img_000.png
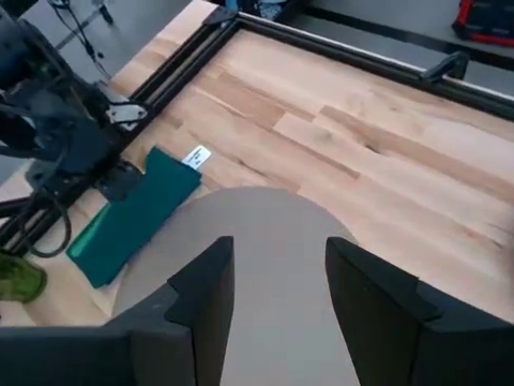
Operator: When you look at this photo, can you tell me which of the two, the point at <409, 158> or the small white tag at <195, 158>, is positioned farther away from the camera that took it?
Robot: small white tag at <195, 158>
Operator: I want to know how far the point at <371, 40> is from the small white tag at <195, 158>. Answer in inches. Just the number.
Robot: 57.9
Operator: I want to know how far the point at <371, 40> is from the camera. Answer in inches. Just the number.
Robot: 67.7
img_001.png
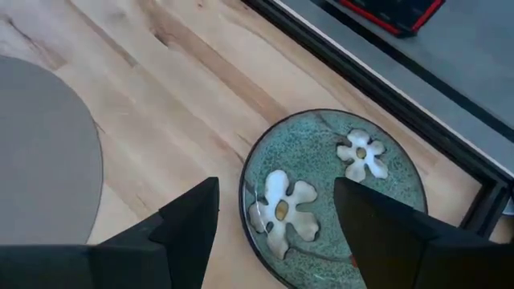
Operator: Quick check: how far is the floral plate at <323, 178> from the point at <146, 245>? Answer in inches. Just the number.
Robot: 10.8
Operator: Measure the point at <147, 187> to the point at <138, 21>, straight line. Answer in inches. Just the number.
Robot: 9.8
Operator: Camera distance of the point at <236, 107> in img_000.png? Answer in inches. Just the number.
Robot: 25.5
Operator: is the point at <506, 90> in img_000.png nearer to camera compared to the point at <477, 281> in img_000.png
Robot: no
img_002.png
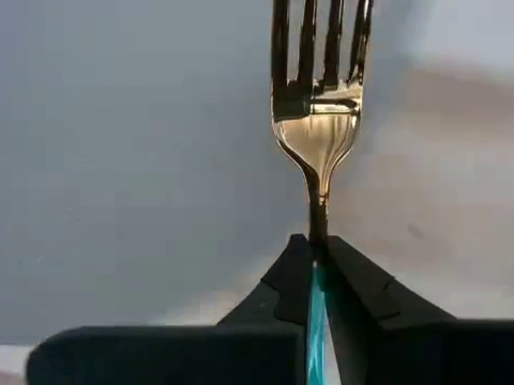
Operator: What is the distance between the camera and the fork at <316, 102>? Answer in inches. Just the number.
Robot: 3.7
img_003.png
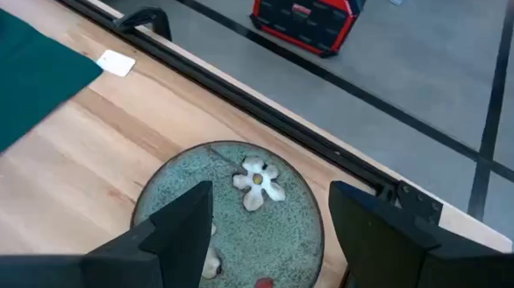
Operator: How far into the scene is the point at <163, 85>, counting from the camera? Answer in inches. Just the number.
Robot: 16.3
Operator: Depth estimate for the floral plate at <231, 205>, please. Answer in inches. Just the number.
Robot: 13.3
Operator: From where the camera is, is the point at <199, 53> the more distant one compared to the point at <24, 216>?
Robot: yes
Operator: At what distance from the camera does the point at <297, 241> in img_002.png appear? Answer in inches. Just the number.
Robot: 3.9
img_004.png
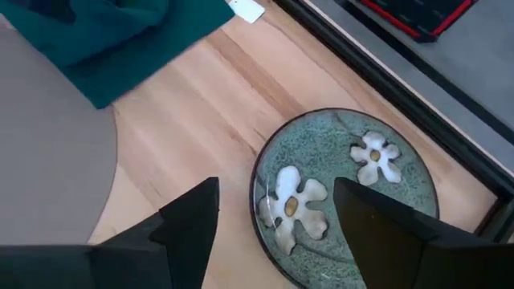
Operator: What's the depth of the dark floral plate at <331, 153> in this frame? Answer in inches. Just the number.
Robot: 12.4
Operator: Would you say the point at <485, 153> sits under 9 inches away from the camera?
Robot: no
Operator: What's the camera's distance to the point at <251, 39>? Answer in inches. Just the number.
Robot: 14.6
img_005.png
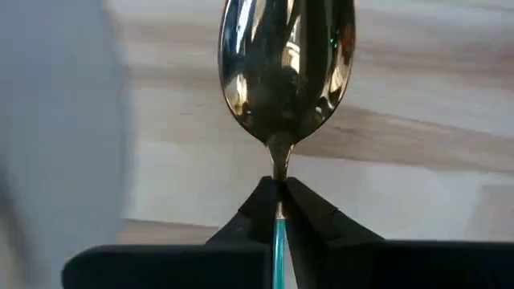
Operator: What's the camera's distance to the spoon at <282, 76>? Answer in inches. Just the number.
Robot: 3.7
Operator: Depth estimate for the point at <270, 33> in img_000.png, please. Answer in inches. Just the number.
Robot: 28.2
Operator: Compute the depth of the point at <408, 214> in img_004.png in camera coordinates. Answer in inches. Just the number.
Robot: 2.8
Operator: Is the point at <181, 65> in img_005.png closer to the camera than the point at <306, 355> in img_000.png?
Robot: yes
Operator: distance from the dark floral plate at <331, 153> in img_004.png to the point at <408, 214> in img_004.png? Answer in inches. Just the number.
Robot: 9.8
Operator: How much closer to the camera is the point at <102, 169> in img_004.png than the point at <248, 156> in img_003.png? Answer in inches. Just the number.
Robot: 2.6
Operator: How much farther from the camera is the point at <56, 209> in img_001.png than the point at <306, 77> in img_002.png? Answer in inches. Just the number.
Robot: 7.4
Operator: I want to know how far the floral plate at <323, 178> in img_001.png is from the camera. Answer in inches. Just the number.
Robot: 12.2
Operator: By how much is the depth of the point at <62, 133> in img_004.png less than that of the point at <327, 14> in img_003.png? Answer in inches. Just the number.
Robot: 43.5
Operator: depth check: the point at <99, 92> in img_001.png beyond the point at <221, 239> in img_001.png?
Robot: yes
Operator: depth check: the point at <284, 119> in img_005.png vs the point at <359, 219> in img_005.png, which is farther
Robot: point at <359, 219> in img_005.png
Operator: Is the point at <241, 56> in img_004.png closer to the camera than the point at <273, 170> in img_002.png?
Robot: no
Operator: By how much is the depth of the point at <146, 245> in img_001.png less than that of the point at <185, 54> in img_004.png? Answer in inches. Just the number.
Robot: 11.8
